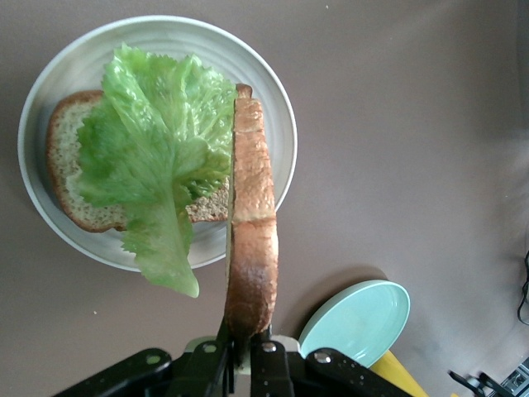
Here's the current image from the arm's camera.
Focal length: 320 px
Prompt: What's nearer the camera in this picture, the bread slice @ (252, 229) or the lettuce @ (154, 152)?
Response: the bread slice

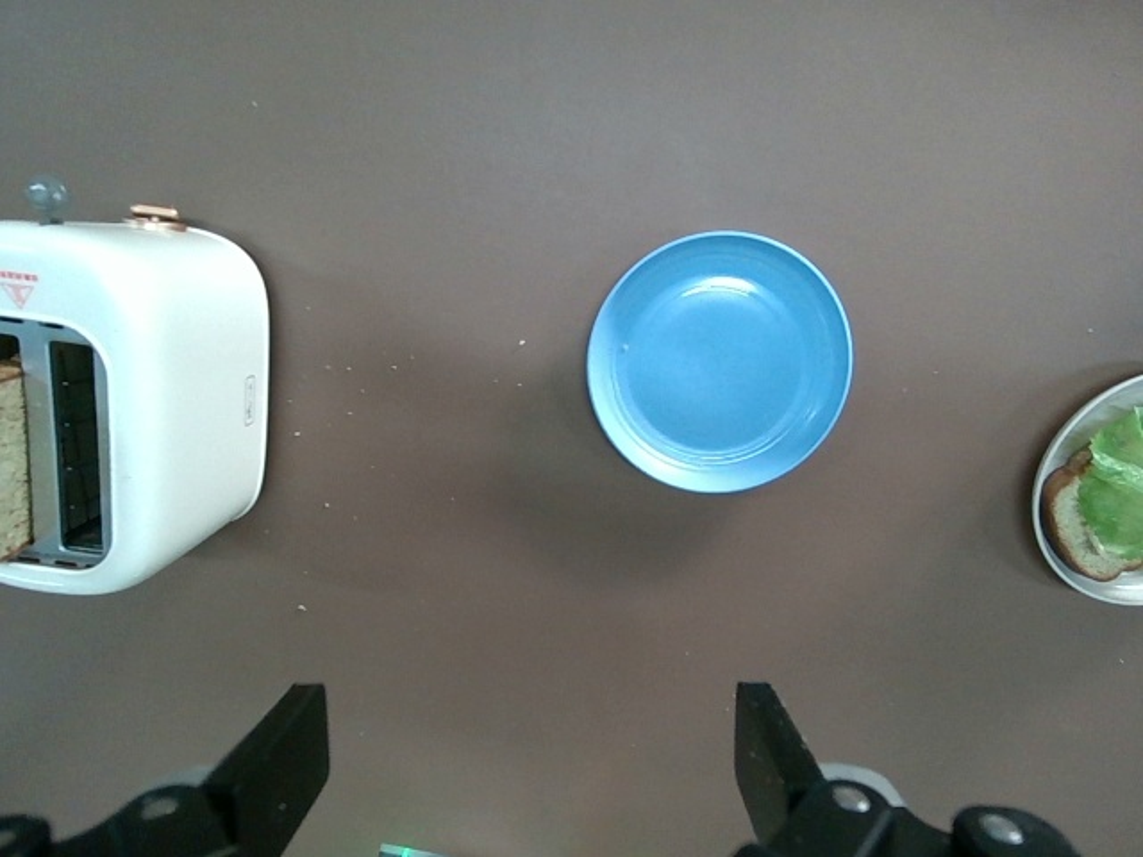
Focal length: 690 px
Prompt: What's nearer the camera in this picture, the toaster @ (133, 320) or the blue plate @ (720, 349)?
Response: the toaster

